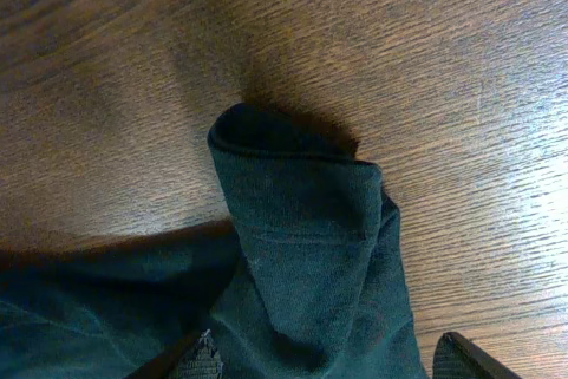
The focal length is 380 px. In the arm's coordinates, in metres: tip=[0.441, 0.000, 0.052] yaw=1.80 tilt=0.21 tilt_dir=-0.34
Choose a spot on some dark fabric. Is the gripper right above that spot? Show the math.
Dark fabric: pixel (63, 324)
Spot straight below the gripper: (337, 269)
Gap right in the picture ≈ -0.131 m
Gap up in the picture ≈ -0.066 m
Picture right, in the arm's axes = (cos(yaw), sin(yaw)) = (cos(1.80), sin(1.80)) = (-0.227, 0.974)
Picture up, in the arm's axes = (-sin(yaw), cos(yaw)) = (-0.974, -0.227)
Move = gap right * picture right + gap up * picture up = -0.131 * (-0.227, 0.974) + (-0.066) * (-0.974, -0.227) = (0.094, -0.113) m
Goal = tip + move = (0.441, 0.000) + (0.094, -0.113) = (0.535, -0.113) m
Distance to move = sqrt(0.094^2 + (-0.113)^2) = 0.147 m
Lined up (within 0.02 m)? 0.147 >= 0.02, so no
